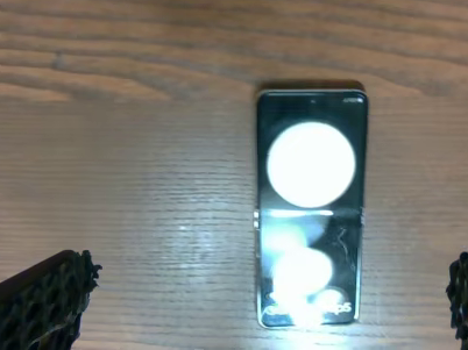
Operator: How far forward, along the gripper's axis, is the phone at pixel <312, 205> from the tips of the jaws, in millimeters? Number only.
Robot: 129
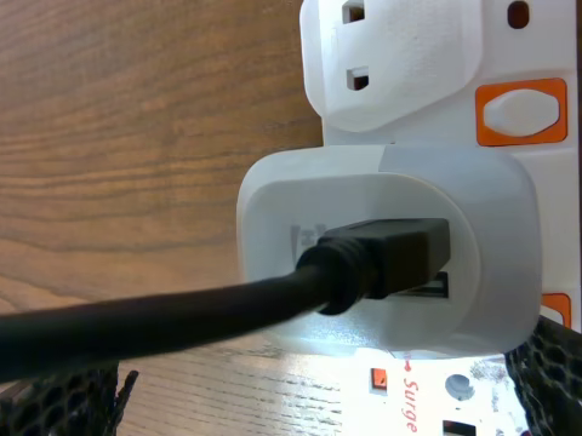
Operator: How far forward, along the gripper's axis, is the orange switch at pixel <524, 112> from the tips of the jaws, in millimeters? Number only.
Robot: 27
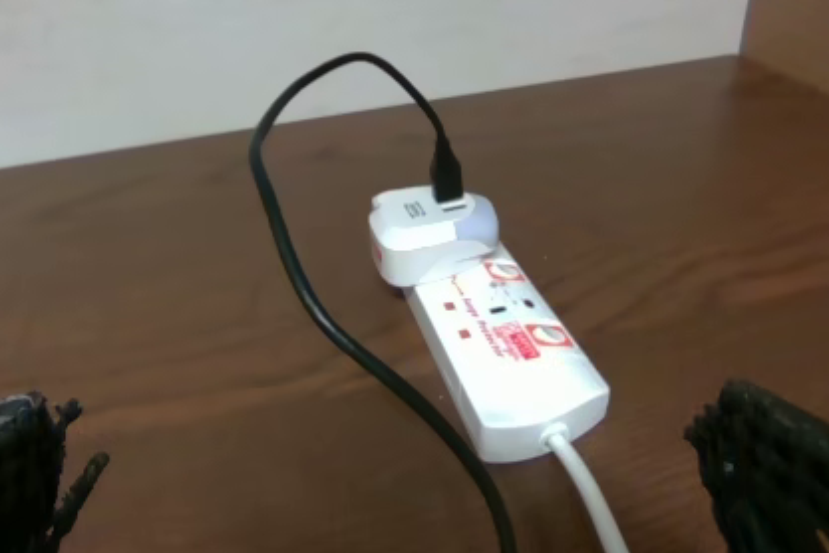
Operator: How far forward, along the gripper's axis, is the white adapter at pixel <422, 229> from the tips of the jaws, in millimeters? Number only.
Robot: 235
